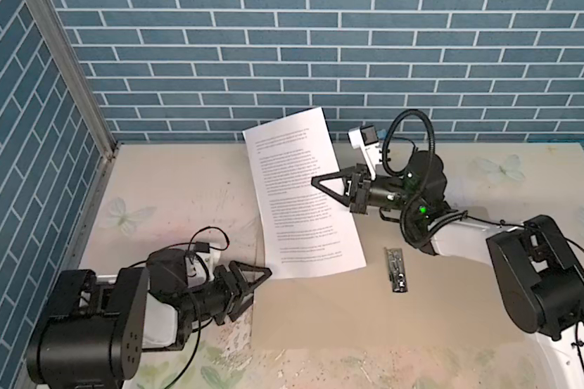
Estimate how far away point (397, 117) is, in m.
0.836
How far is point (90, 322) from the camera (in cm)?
52.4
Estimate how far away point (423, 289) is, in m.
0.986
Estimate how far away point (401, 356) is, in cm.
91.0
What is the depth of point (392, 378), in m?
0.883
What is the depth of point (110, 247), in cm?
106.1
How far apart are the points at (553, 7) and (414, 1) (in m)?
0.274
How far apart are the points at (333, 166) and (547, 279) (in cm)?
40.9
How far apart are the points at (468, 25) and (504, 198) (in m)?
0.381
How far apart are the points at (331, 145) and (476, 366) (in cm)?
45.9
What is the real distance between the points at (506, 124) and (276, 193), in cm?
61.8
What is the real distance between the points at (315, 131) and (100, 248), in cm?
52.5
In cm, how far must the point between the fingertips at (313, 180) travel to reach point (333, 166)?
4.3
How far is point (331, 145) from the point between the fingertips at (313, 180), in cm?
7.1
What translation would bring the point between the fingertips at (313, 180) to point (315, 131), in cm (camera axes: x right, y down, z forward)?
0.4, -8.4, -1.8
